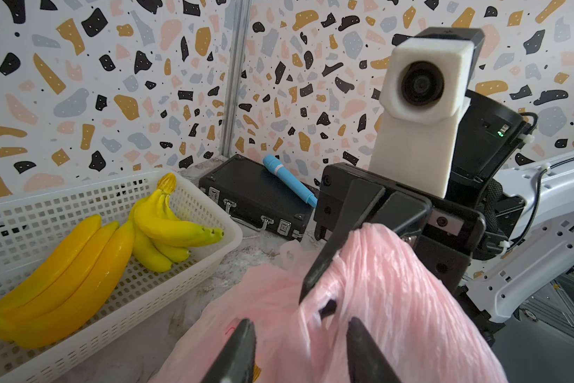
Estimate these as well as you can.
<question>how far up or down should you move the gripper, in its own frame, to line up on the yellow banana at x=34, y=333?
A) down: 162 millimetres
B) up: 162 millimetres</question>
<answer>A</answer>
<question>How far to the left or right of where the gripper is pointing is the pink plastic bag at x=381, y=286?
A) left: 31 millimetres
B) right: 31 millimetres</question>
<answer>B</answer>
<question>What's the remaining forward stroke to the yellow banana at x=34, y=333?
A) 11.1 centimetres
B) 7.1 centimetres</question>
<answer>A</answer>
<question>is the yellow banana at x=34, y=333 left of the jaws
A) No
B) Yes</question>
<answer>B</answer>
